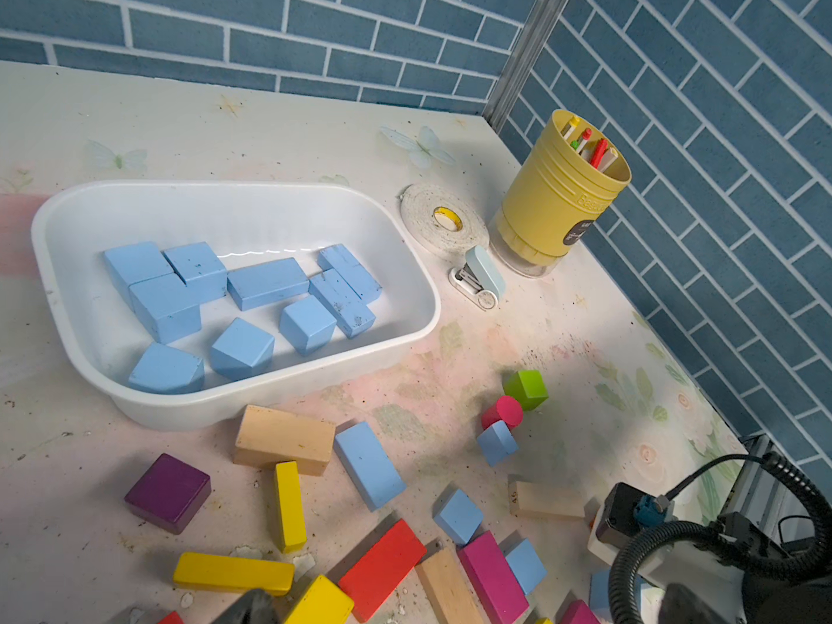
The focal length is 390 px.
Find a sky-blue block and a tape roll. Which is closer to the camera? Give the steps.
Sky-blue block: at (377, 480), depth ≈ 29.5 cm
Tape roll: at (444, 221), depth ≈ 51.5 cm
Compare the depths: 29.5 < 51.5
Closer to the camera: sky-blue block
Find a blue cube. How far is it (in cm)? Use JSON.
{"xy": [166, 306], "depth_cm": 26.8}
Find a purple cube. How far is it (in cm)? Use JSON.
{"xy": [166, 497], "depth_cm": 22.1}
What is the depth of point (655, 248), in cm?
67.6
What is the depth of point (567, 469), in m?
0.409
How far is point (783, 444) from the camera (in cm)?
63.5
